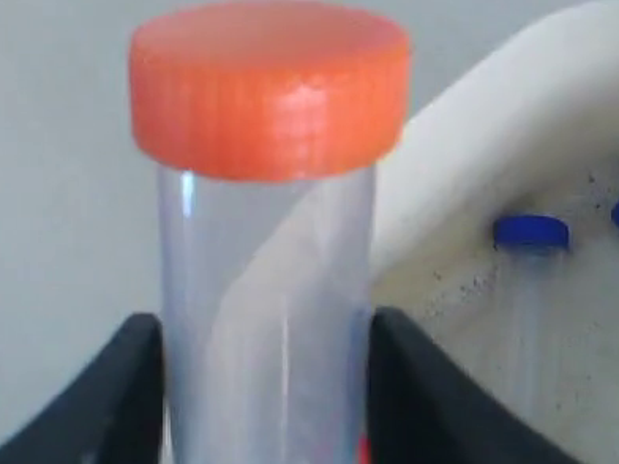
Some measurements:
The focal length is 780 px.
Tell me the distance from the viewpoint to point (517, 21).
About 41.5 centimeters.
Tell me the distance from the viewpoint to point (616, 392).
About 36.6 centimeters.
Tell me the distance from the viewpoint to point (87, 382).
About 9.6 centimeters.
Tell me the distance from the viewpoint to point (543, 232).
About 38.3 centimeters.
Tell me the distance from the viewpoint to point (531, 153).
About 35.9 centimeters.
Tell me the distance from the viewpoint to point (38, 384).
About 46.1 centimeters.
